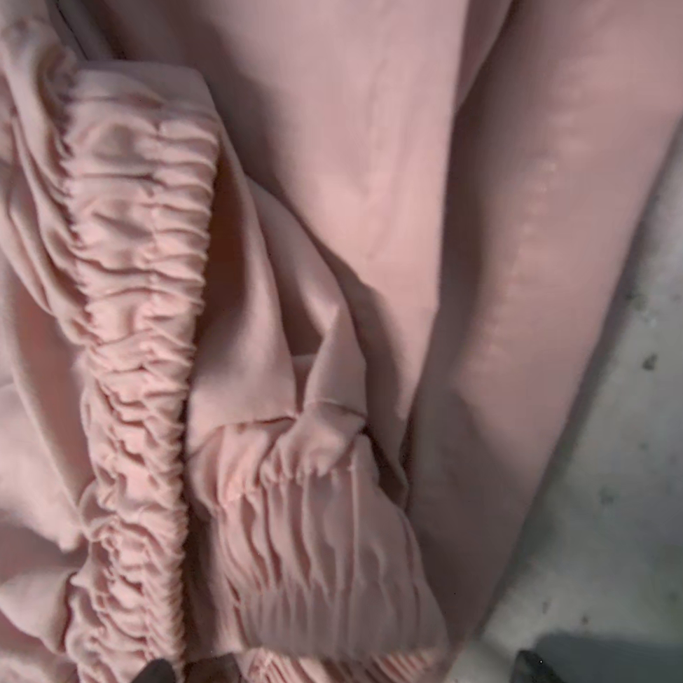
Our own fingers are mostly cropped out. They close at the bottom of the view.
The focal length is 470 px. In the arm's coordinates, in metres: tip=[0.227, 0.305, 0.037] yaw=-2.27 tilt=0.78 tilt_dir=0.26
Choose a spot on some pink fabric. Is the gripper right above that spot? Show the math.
Pink fabric: pixel (214, 400)
Going straight down, the gripper lands at: (388, 630)
Gap right in the picture ≈ -0.021 m
Gap up in the picture ≈ 0.052 m
Picture right, in the arm's axes = (cos(yaw), sin(yaw)) = (cos(-2.27), sin(-2.27)) = (-0.644, -0.765)
Picture up, in the arm's axes = (-sin(yaw), cos(yaw)) = (0.765, -0.644)
Move = gap right · picture right + gap up · picture up = -0.021 · (-0.644, -0.765) + 0.052 · (0.765, -0.644) = (0.053, -0.017) m
Target = tip + move = (0.227, 0.305) + (0.053, -0.017) = (0.280, 0.288) m
Distance to move = √(0.053² + (-0.017)²) = 0.056 m
Lined up (within 0.02 m)? 0.056 ≥ 0.02, so no
